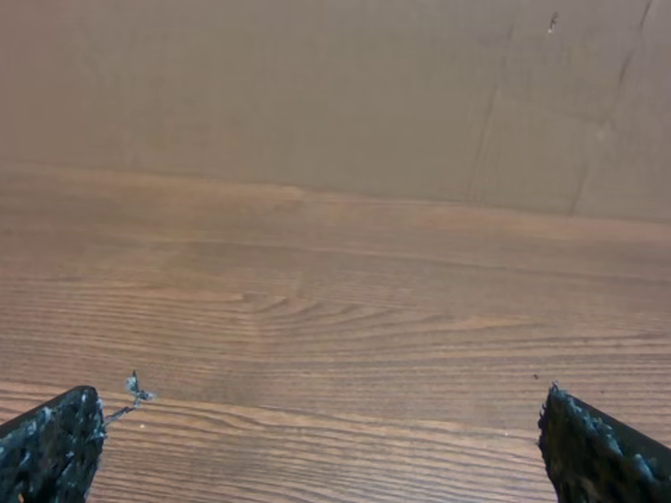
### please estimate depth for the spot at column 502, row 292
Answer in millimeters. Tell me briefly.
The z-distance from the camera to the spot at column 502, row 292 is 441 mm.

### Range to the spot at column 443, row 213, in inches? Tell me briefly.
The camera is separated from the spot at column 443, row 213 by 23.3 in.

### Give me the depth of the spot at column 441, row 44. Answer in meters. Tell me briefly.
The spot at column 441, row 44 appears at a camera distance of 0.535 m.

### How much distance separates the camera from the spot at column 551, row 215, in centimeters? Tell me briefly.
The spot at column 551, row 215 lies at roughly 61.1 cm from the camera.

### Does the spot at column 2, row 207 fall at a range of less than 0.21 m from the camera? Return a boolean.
False

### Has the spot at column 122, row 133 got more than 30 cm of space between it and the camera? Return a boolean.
True

